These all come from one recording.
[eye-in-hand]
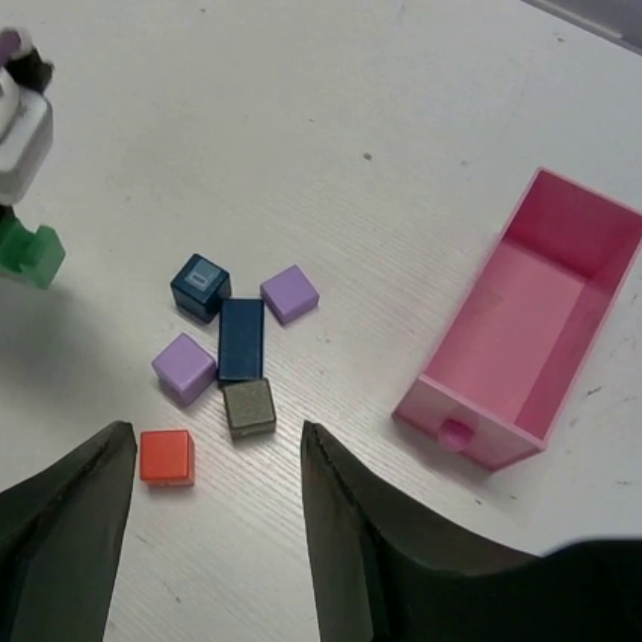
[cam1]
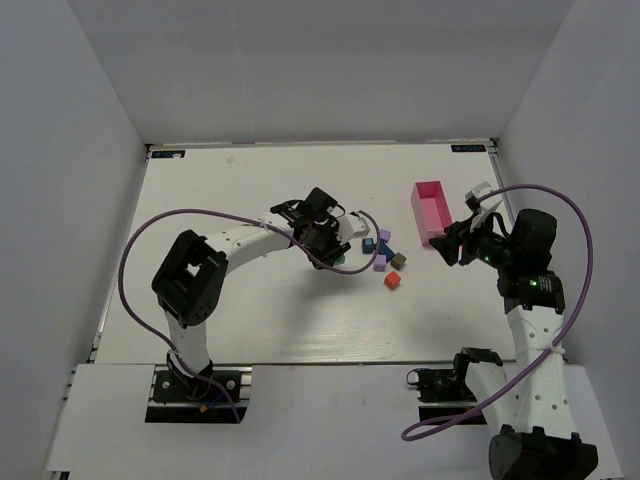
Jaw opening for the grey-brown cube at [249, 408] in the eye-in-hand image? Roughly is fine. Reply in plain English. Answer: Maybe 1 inch.
